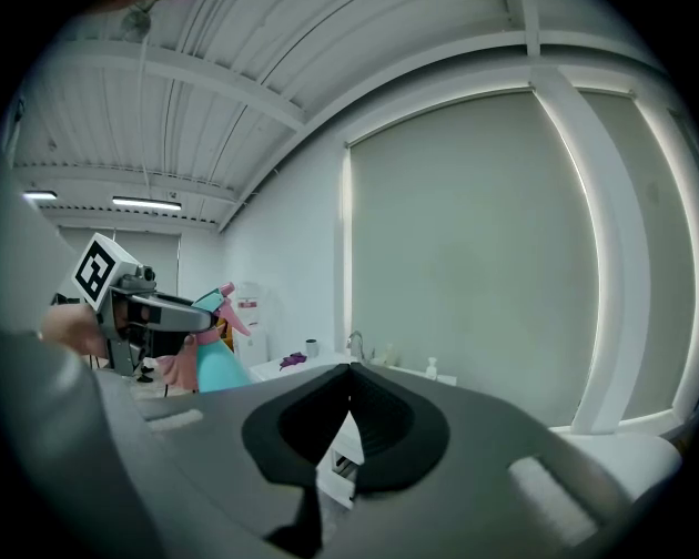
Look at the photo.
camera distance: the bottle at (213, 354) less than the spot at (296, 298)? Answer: yes
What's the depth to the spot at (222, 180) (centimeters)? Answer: 201.5 cm from the camera.
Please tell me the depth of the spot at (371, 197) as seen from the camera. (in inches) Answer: It's roughly 44.2 in from the lens.
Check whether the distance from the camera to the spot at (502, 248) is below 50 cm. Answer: no
